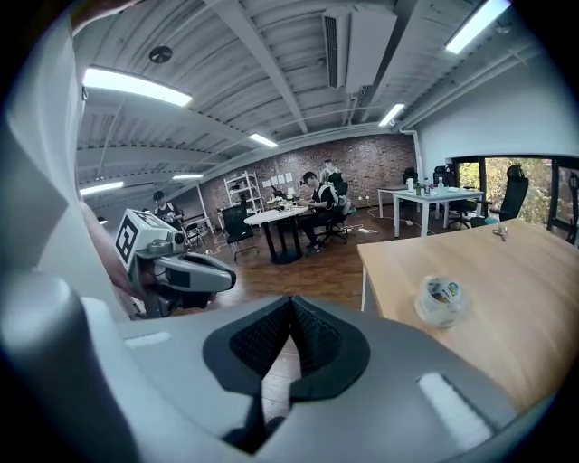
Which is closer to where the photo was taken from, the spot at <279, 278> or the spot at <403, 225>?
the spot at <279, 278>

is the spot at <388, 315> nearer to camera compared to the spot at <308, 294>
yes

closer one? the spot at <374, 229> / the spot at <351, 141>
the spot at <374, 229>

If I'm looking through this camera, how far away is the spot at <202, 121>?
200 cm

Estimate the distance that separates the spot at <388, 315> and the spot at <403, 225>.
289 cm

